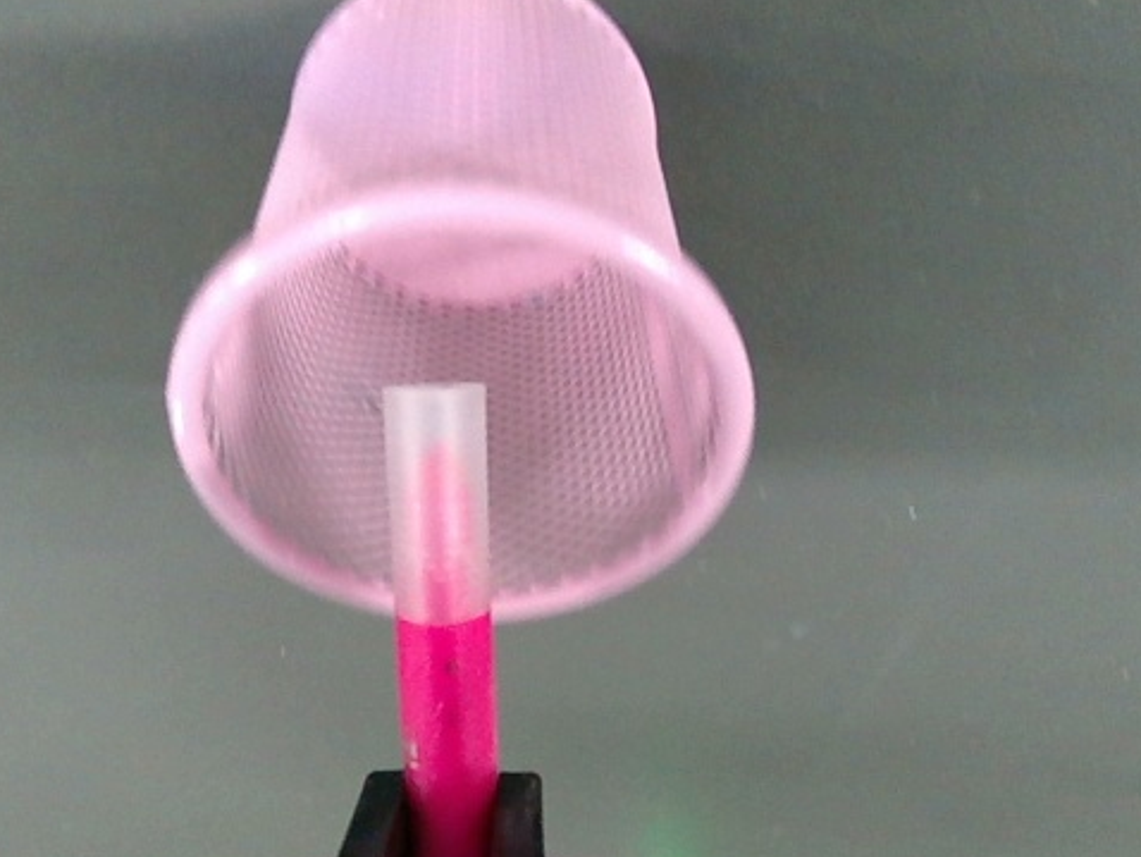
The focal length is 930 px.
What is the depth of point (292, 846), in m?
0.50
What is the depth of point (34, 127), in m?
0.20
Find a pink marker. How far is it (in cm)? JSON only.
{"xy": [435, 423], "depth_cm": 13.3}
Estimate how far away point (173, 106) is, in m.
0.20
